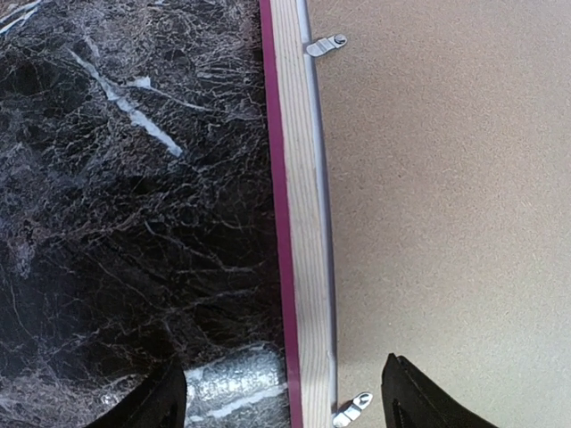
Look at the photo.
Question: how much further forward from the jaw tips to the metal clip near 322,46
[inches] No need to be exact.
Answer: 4 inches

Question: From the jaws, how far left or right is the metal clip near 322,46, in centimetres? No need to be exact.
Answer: right 2 centimetres

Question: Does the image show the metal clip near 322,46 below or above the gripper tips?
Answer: above

